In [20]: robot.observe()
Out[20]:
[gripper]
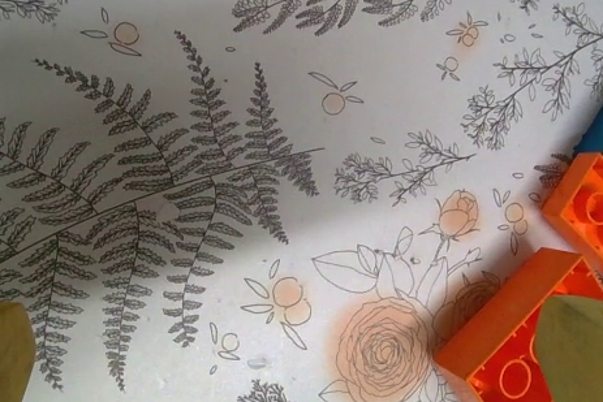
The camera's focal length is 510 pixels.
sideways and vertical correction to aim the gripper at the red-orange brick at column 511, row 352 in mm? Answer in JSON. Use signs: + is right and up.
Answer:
{"right_mm": 79, "up_mm": -69}
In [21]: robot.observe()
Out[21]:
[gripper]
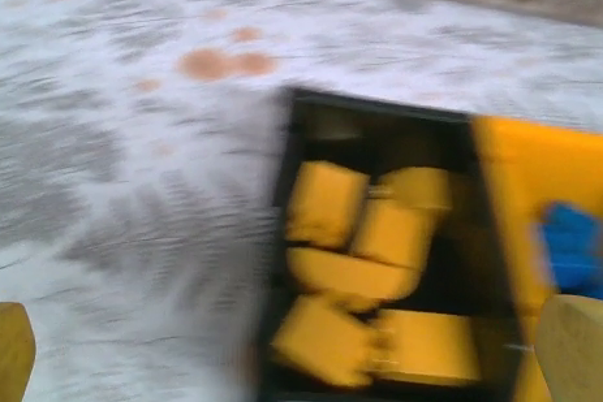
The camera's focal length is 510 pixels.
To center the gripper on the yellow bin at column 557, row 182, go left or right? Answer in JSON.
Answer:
{"answer": "right"}
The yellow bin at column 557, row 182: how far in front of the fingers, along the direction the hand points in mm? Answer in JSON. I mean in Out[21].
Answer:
{"answer_mm": 217}
